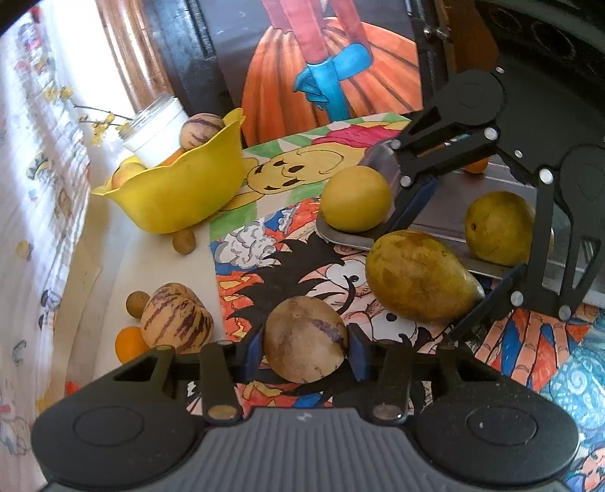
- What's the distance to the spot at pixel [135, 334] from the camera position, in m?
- 0.175 metres.
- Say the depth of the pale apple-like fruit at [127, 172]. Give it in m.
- 0.272 metres.
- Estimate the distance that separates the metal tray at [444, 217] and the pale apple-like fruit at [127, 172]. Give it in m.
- 0.346 metres.
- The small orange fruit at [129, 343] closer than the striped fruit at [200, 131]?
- Yes.
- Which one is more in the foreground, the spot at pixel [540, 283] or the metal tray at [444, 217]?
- The spot at pixel [540, 283].
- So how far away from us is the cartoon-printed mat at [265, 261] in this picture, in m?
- 0.246 metres.
